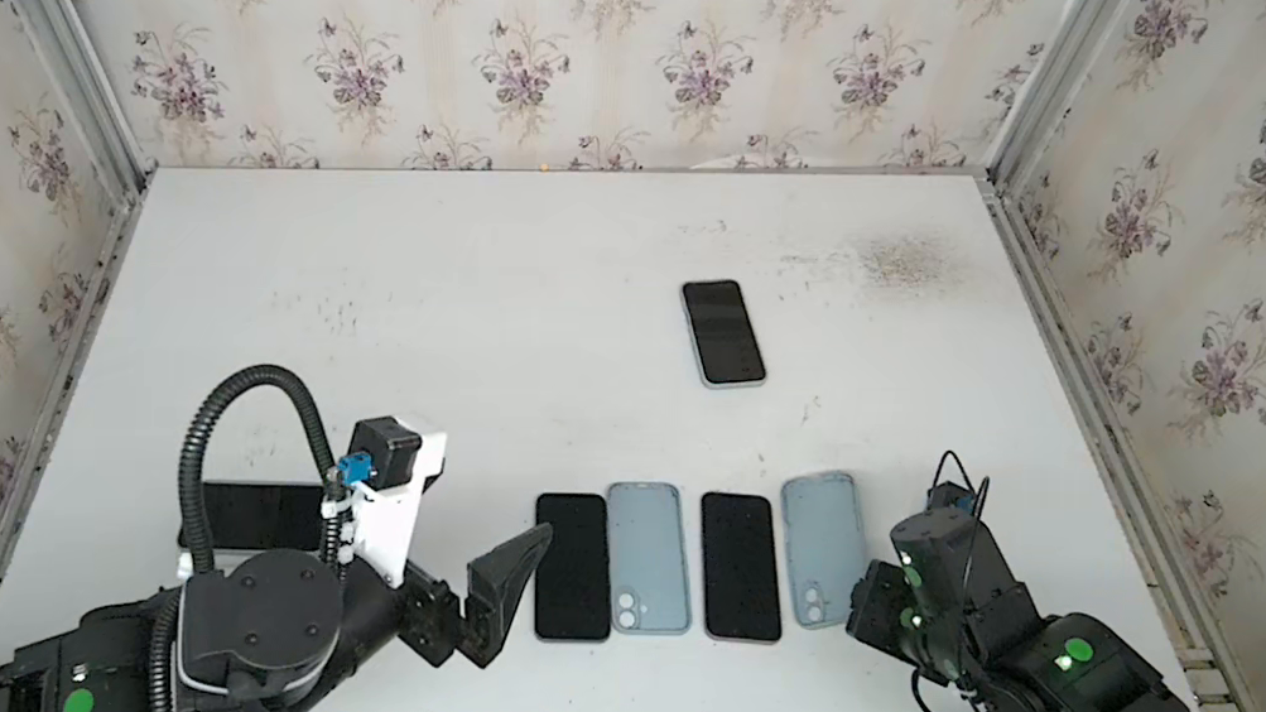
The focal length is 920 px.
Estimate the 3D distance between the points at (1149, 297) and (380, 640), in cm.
93.8
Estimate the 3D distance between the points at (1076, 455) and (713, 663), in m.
0.472
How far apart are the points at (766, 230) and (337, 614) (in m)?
0.868
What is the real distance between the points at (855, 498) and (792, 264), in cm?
31.9
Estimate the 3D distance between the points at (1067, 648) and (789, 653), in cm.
31.9
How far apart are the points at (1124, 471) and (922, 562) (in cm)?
52.4
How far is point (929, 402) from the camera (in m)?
1.022
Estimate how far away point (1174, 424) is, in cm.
98.4
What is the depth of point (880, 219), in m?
1.201
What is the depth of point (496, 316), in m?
1.089
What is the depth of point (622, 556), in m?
0.899
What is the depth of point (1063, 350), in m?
1.092
